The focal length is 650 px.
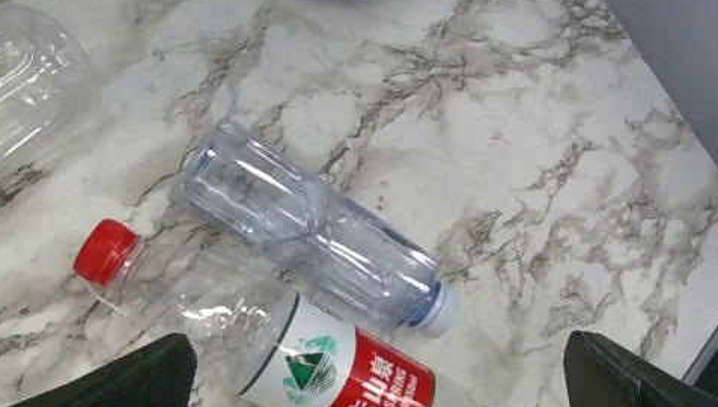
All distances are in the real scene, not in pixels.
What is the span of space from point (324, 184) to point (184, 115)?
98 millimetres

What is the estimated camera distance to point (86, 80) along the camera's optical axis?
0.40 meters

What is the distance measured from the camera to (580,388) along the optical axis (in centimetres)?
13.4

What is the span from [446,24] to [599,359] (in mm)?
469

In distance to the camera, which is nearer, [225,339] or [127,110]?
[225,339]

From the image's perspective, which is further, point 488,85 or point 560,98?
point 560,98

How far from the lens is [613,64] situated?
25.33 inches

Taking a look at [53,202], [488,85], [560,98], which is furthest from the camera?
[560,98]

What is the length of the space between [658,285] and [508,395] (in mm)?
205

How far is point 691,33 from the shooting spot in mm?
670

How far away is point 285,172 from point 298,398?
0.452ft

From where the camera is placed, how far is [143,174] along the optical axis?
15.41 inches

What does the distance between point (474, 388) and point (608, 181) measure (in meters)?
0.25

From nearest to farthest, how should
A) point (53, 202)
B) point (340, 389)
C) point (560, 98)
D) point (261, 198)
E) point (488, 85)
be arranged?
point (340, 389)
point (53, 202)
point (261, 198)
point (488, 85)
point (560, 98)

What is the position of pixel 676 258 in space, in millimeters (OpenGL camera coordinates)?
(293, -50, -578)

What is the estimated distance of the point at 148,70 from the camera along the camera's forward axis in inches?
16.50

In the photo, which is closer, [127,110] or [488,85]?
[127,110]

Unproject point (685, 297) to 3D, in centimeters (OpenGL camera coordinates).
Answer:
(29.6, -8.4, -56.4)

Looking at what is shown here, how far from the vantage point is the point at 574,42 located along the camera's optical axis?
628 millimetres

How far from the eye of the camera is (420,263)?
1.299 ft

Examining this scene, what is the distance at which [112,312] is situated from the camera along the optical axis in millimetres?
354

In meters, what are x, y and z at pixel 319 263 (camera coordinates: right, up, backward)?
(-0.024, -0.038, -0.412)

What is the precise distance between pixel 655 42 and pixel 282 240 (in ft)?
1.68
